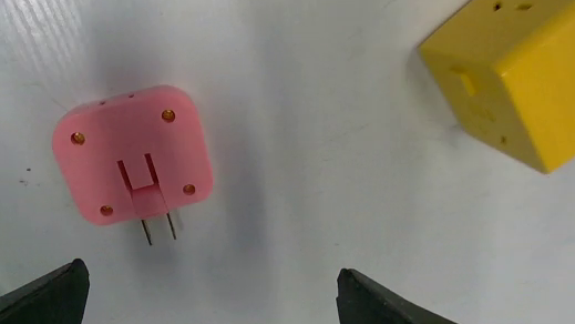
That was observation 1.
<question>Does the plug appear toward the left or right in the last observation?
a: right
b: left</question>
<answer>b</answer>
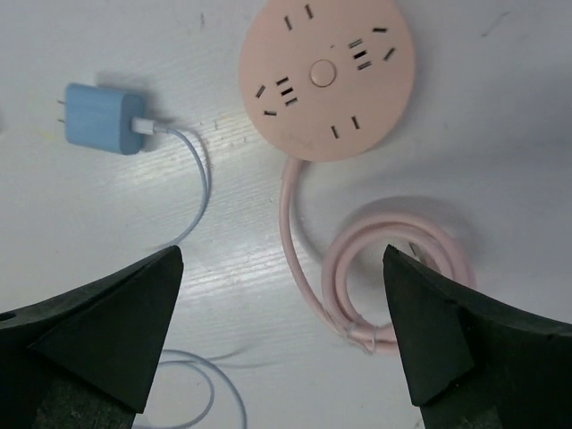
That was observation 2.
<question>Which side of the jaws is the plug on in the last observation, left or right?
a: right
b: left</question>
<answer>b</answer>
